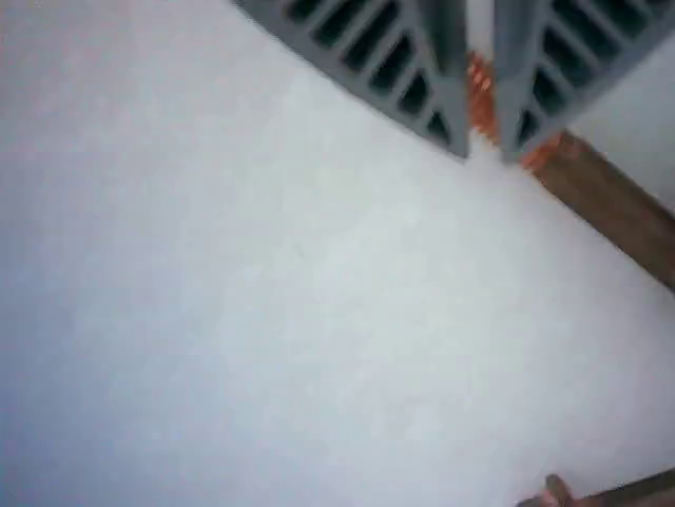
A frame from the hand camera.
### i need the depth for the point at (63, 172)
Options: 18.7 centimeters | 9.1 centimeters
18.7 centimeters

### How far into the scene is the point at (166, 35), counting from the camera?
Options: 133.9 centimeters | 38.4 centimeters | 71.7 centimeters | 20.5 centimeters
20.5 centimeters

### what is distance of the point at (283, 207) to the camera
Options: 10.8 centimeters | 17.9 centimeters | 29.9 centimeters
17.9 centimeters

